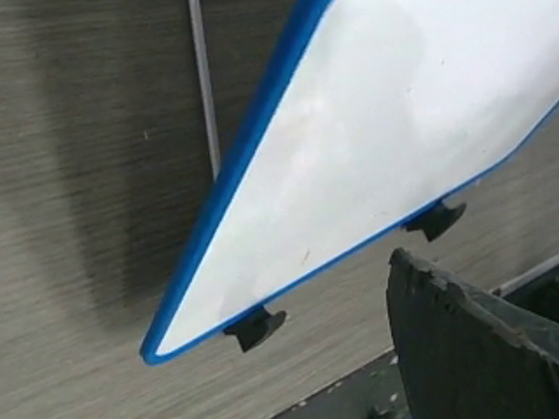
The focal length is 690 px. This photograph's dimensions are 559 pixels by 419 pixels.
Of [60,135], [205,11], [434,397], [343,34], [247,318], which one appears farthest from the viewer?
[247,318]

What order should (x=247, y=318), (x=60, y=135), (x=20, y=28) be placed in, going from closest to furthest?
(x=20, y=28), (x=60, y=135), (x=247, y=318)

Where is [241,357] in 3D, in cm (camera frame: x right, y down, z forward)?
(-2.0, 7.7, 36.4)

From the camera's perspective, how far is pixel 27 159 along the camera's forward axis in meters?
0.253

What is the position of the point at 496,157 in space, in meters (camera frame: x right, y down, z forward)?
(0.133, -0.032, 0.441)

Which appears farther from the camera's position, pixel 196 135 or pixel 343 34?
pixel 196 135

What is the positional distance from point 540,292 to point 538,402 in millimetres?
528

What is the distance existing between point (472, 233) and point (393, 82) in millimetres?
312

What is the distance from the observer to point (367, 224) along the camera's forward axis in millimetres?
349

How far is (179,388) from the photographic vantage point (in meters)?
0.337

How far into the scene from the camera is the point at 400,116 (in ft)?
0.821

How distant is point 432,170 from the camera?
354mm

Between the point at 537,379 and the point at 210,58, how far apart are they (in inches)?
9.49

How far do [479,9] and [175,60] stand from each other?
0.130 meters

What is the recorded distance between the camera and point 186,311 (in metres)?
0.260

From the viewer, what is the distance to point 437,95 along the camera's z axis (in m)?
0.261

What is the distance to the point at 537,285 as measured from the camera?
589mm

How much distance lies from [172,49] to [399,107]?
10.5 cm

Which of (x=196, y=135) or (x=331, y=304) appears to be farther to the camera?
(x=331, y=304)

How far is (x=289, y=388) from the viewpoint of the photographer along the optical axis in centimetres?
39.8

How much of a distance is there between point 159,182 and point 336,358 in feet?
0.595

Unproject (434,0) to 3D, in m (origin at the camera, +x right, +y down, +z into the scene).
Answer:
(0.041, -0.056, 0.187)

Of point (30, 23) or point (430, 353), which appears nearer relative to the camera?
point (430, 353)
